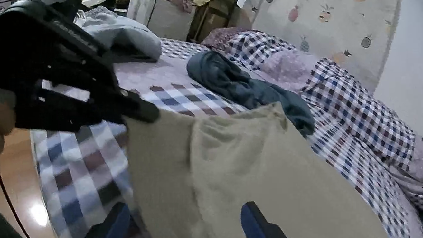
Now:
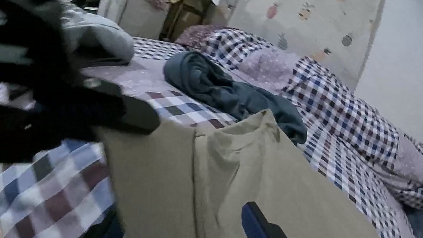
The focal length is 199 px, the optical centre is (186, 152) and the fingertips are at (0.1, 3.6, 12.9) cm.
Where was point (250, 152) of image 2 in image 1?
[256, 136]
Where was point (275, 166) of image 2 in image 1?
[280, 150]
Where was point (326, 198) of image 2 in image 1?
[331, 187]
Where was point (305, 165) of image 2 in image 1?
[311, 154]
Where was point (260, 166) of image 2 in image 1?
[264, 148]
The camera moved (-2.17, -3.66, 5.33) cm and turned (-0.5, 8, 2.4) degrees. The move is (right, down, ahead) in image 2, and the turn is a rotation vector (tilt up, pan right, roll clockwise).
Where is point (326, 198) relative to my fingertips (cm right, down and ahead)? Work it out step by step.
Match in image 1: (331, 187)
Lens distortion: too large to triangulate
Estimated depth ≈ 23.7 cm
Right of the camera ≈ 21.0 cm
Down from the camera ≈ 6.9 cm
From the fingertips = (right, down, depth) − fingertips = (21.0, 6.9, 23.7) − (0.1, 3.6, 12.9) = (20.9, 3.3, 10.8) cm
Would closing now pinch that exact spot? no
